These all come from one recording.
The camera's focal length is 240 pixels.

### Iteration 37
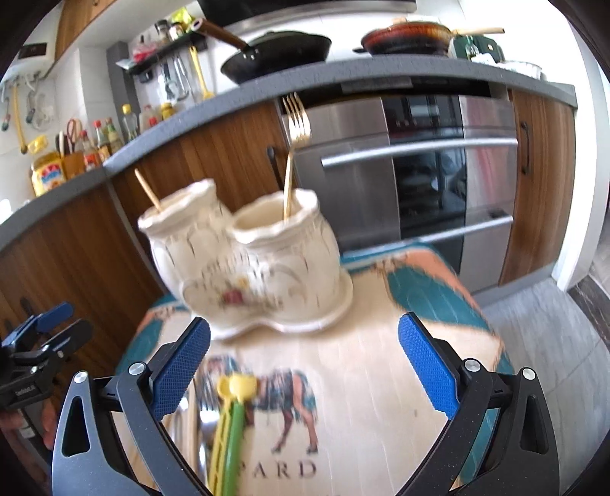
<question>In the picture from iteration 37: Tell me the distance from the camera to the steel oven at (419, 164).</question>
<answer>about 44 centimeters</answer>
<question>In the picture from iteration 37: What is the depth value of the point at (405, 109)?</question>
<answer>about 38 centimeters</answer>

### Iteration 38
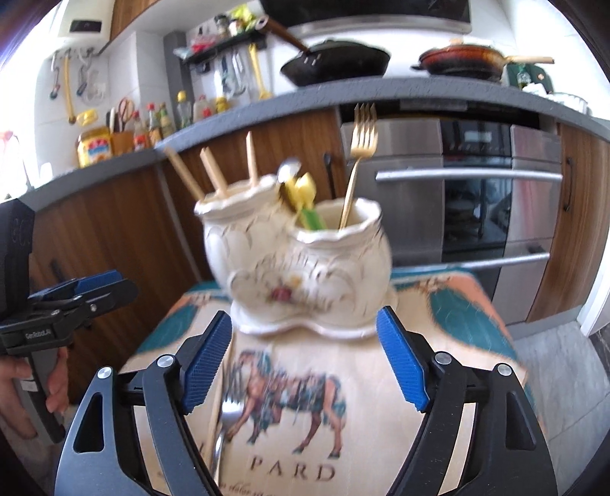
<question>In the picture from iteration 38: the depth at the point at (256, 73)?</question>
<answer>about 80 centimeters</answer>
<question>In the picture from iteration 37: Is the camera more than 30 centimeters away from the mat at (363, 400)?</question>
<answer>no</answer>
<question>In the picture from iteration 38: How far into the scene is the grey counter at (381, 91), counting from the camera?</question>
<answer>about 33 centimeters</answer>
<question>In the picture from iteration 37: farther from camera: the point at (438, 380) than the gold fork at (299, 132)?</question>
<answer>no</answer>
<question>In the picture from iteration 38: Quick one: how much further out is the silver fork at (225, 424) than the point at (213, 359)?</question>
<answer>about 7 centimeters</answer>
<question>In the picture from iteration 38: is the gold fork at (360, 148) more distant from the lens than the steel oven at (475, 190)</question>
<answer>no</answer>
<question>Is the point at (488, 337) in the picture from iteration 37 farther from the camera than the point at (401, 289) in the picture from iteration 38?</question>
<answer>no</answer>
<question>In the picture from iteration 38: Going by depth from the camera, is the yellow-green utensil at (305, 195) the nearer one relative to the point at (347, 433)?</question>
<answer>no</answer>
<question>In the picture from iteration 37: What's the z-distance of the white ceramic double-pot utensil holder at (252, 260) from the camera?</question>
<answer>about 18 centimeters</answer>
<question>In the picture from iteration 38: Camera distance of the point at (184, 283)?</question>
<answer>about 61 centimeters</answer>
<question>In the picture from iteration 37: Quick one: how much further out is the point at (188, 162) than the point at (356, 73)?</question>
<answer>about 11 centimeters</answer>
